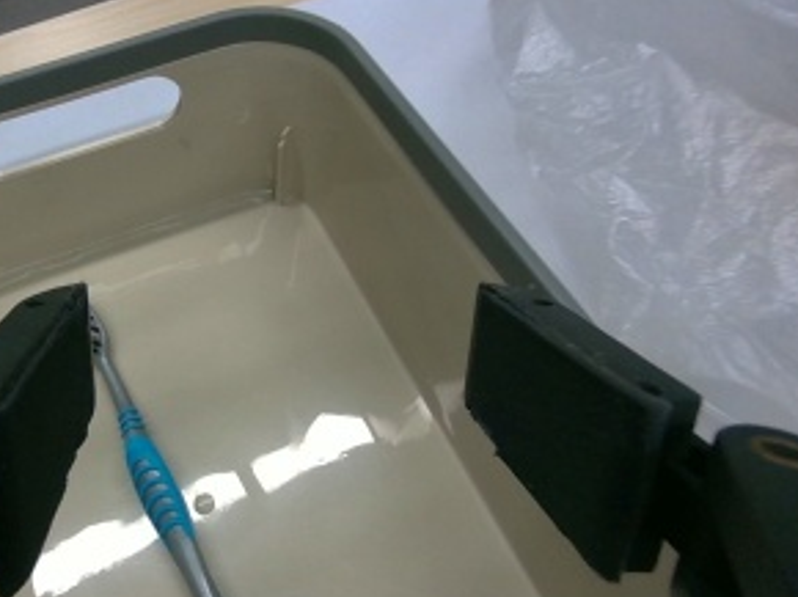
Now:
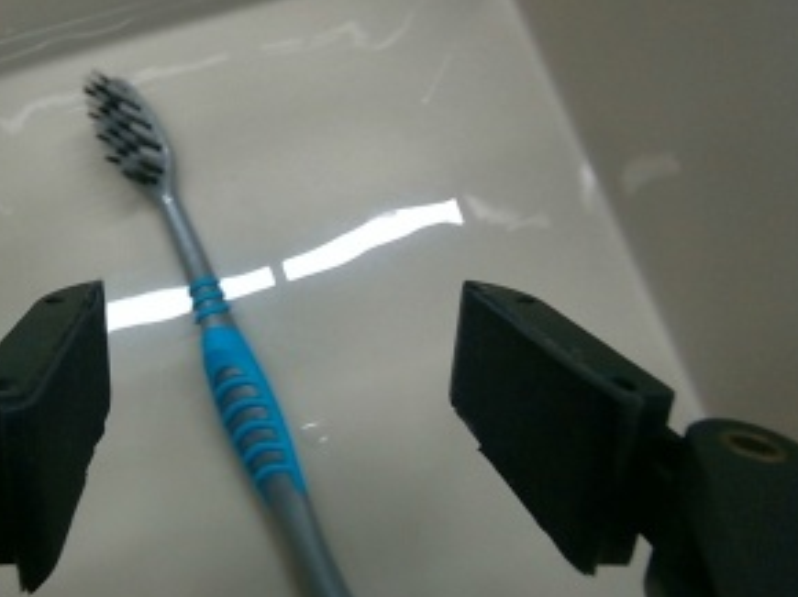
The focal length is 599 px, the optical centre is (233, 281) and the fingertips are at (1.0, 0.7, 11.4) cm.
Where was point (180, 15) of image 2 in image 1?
[110, 251]
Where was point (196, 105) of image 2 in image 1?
[122, 306]
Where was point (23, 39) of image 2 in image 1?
[12, 273]
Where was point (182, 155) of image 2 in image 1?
[114, 335]
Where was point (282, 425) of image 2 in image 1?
[178, 496]
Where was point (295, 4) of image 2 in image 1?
[183, 239]
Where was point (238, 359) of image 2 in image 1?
[148, 454]
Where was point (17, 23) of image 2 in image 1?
[8, 263]
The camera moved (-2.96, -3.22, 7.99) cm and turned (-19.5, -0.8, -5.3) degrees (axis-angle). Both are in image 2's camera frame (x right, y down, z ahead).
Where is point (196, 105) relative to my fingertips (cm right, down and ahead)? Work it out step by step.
Match in image 1: (122, 306)
Lens distortion: small
With the camera's turn undone = (122, 306) rotated by (19.5, 0.8, 5.3) degrees = (133, 86)
Parallax in x = 133 - 196 = -63 px
Pixels from centre = 133 - 233 = -100 px
Depth = (focal length * move right - pixels from centre * move ahead) / parallax = (599 * (-2.96) - (-100) * 7.99) / (-63) = (-1773.04 - (-799)) / (-63) = -974.04 / (-63) = 15.5 cm
Right of the camera = (x - centre x) * depth / focal length = (196 - 233) * 15.5 / 599 = -1.0 cm
Down from the camera = (y - centre y) * depth / focal length = (105 - 281) * 15.5 / 599 = -4.6 cm
From the fingertips = (right, down, depth) - fingertips = (-1.0, -4.6, 15.5) - (1.0, 0.7, 11.4) = (-2.0, -5.3, 4.1) cm
Between the fingers? no
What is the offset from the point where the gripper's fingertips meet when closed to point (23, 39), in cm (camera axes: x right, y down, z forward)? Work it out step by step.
Match in image 1: (12, 273)
Lens distortion: small
With the camera's turn undone = (12, 273) rotated by (19.5, 0.8, 5.3) degrees = (18, 39)
Parallax in x = 18 - 23 = -5 px, too small to triangulate
Depth ≈ 16.1 cm
Right of the camera = (x - centre x) * depth / focal length = (23 - 233) * 16.1 / 599 = -5.6 cm
Down from the camera = (y - centre y) * depth / focal length = (39 - 281) * 16.1 / 599 = -6.5 cm
From the fingertips = (right, down, depth) - fingertips = (-5.6, -6.5, 16.1) - (1.0, 0.7, 11.4) = (-6.6, -7.2, 4.7) cm
Between the fingers? no
